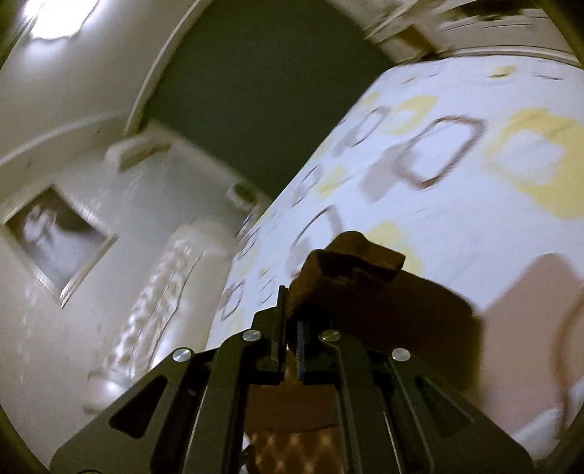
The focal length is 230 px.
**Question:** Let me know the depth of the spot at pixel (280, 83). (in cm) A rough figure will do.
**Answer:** ~218 cm

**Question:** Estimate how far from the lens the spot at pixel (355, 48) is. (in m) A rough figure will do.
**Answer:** ~1.85 m

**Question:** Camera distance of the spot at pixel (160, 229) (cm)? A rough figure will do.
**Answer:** ~185 cm

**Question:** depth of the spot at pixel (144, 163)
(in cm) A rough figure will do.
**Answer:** ~227 cm

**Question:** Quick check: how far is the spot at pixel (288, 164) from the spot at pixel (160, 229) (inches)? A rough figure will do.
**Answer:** ~68 in

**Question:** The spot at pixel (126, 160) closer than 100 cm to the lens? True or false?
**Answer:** false

